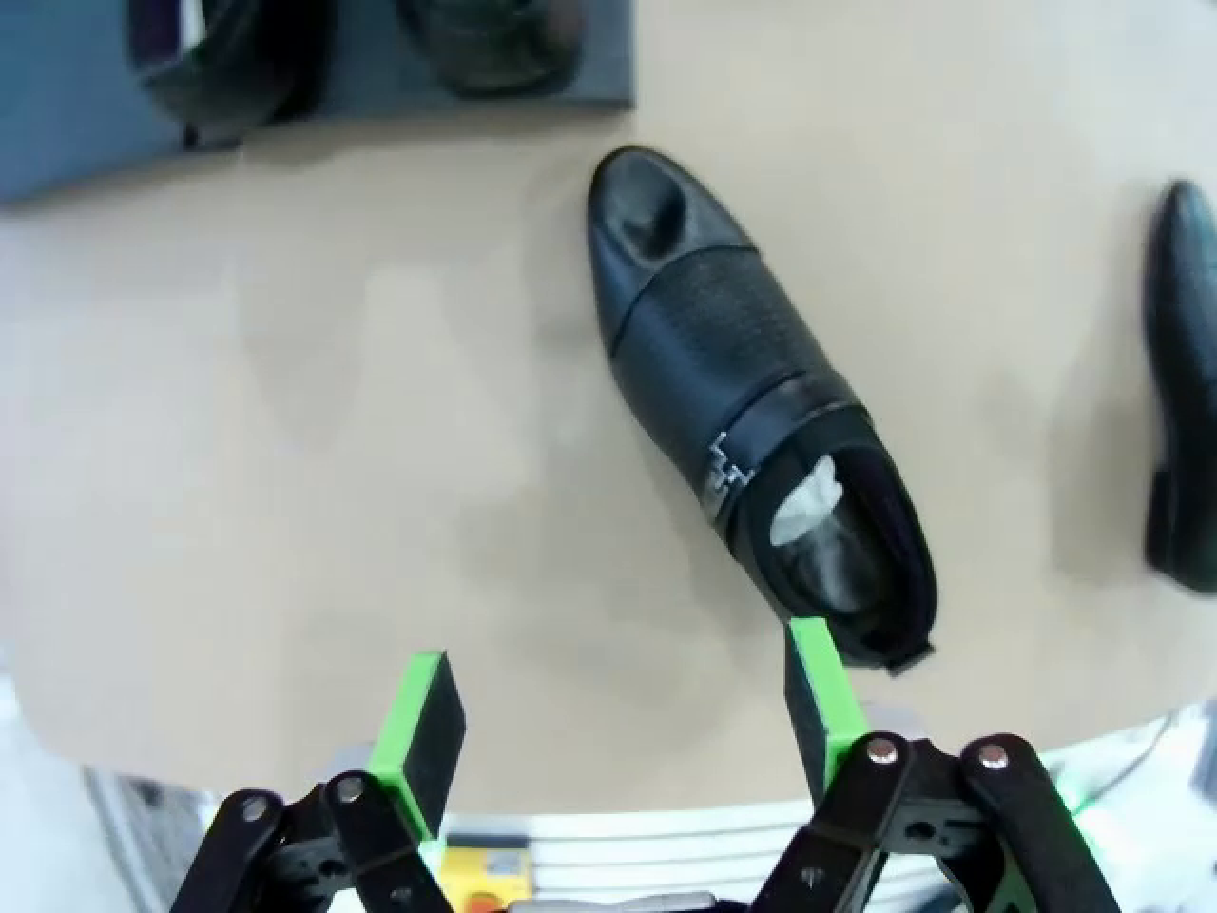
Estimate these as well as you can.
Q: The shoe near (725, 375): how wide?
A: For the shoe near (725, 375), the width is 3.3 inches.
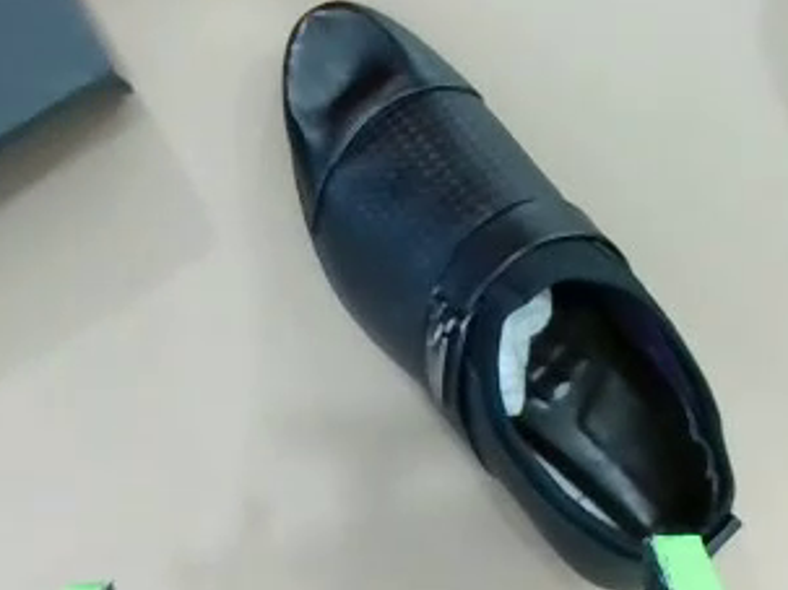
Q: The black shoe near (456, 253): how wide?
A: For the black shoe near (456, 253), the width is 3.3 inches.
